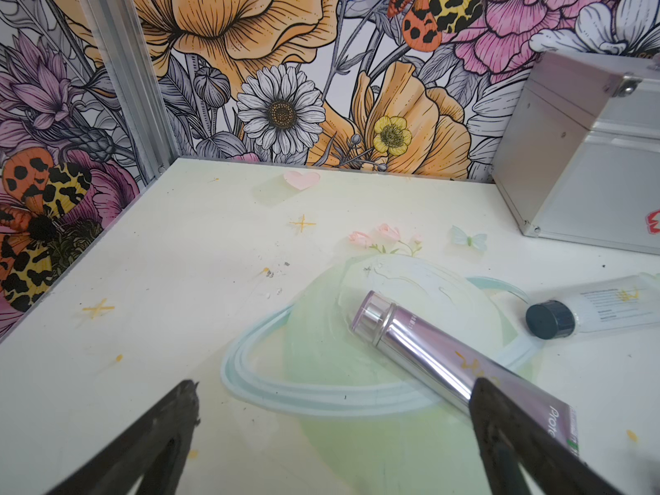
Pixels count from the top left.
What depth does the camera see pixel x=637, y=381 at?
about 20.4 centimeters
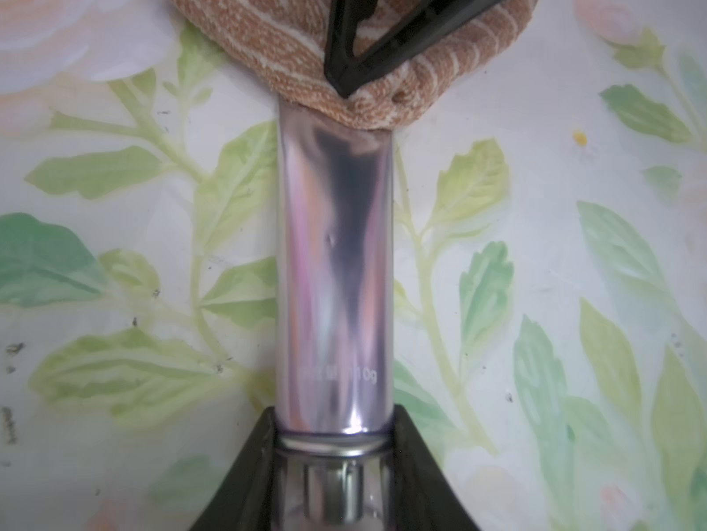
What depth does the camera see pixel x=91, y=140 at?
about 10.8 centimeters
